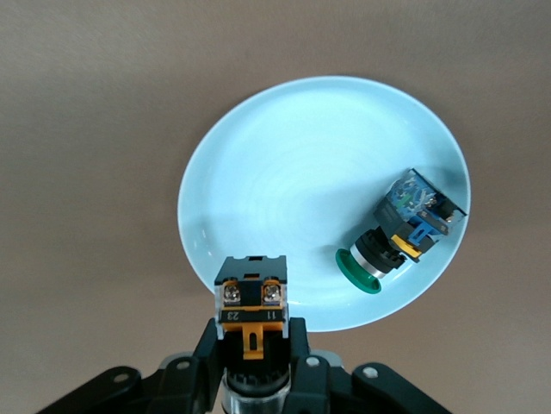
Input: Which is closest to the camera between the blue plate near (x=293, y=198) and the surface at (x=239, y=34)?
Output: The surface at (x=239, y=34).
Input: Which is closest to the camera between the surface at (x=108, y=389) and the surface at (x=235, y=208)?
Output: The surface at (x=108, y=389).
Input: Which is closest to the camera between the surface at (x=528, y=175) and the surface at (x=244, y=53)?
Output: The surface at (x=244, y=53).
Input: Which is closest to the camera between the surface at (x=133, y=340) and the surface at (x=528, y=118)?
Output: The surface at (x=528, y=118).
Input: What distance separates the surface at (x=244, y=53) from the blue plate near (x=293, y=198), in inches?
Output: 4 inches.
Input: Work out how far the surface at (x=133, y=340) is from the surface at (x=108, y=389). Use inches.
Output: 8 inches.
